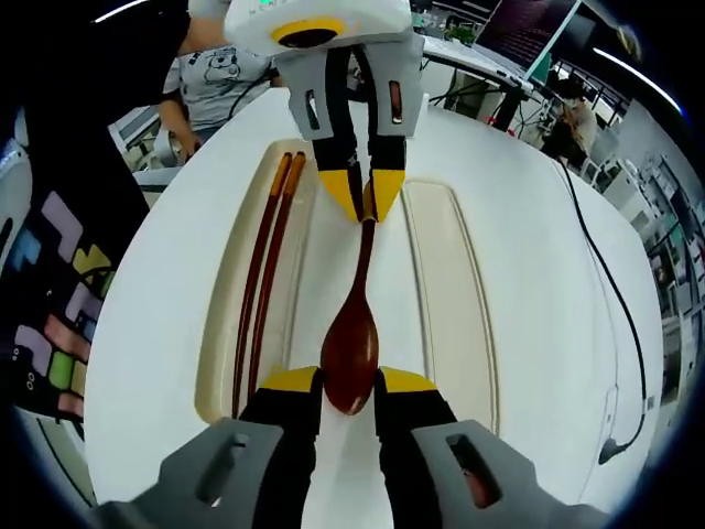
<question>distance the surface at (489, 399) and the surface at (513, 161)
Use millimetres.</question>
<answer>about 327 millimetres</answer>
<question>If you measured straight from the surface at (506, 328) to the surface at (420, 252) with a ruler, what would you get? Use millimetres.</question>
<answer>about 94 millimetres</answer>
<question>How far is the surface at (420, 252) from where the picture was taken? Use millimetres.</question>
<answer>about 173 millimetres</answer>
